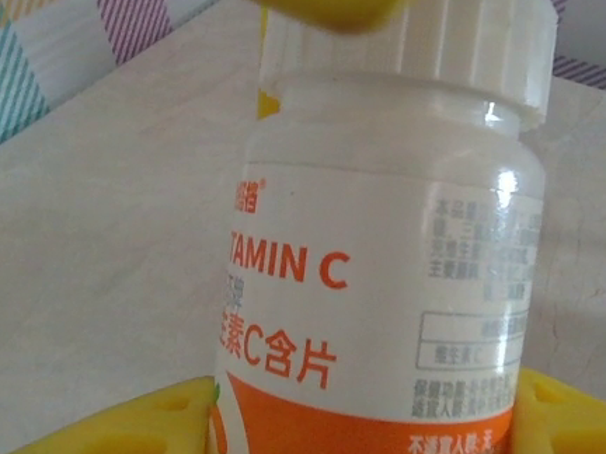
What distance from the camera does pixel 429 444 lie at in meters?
0.061

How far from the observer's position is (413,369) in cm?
6.0

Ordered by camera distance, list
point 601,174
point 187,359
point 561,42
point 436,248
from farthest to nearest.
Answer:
1. point 561,42
2. point 601,174
3. point 187,359
4. point 436,248

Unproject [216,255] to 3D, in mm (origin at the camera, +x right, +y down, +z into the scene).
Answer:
(-60, 20, 394)

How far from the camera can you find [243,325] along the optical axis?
0.220 ft

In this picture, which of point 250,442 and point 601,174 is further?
point 601,174

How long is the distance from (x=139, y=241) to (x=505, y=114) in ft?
1.210

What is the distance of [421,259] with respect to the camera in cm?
5.9

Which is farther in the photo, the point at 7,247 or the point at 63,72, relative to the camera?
the point at 63,72

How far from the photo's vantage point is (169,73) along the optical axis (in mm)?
551

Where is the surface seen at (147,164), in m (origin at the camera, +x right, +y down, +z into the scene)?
(-0.126, -0.052, 0.461)

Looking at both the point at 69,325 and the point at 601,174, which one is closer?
the point at 69,325

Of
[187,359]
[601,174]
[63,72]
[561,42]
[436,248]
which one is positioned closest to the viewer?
[436,248]

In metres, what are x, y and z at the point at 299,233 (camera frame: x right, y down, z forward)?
(0.000, 0.001, 0.062)

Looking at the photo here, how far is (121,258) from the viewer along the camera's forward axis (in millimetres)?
395

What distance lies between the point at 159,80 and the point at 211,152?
0.125 metres

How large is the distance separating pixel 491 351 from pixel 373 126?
0.097ft

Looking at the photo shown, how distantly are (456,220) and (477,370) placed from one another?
0.059ft

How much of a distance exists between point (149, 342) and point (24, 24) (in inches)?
12.07

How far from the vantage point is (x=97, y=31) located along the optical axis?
1.771 ft

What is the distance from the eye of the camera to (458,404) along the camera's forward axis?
62 millimetres

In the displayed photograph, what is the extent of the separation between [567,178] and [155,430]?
44.1 cm

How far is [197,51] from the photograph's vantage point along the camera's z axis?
1.902 feet
